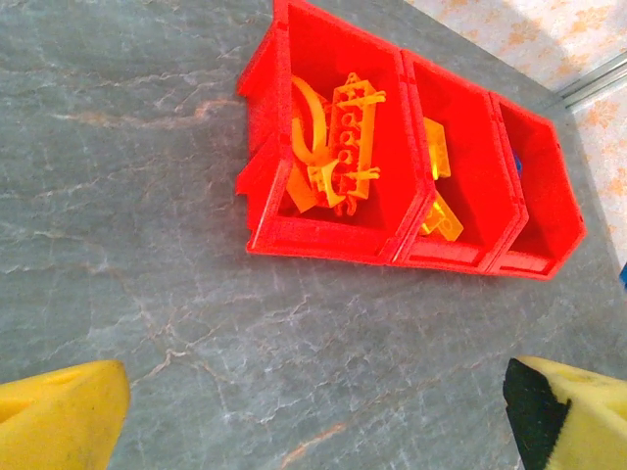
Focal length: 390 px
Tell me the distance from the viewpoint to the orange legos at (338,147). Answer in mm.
318
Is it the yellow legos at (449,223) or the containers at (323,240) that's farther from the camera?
yellow legos
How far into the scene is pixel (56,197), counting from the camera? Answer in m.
0.229
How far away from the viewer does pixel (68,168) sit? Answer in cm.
23.7
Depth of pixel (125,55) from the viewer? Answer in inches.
11.1
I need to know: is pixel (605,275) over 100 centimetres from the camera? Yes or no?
no
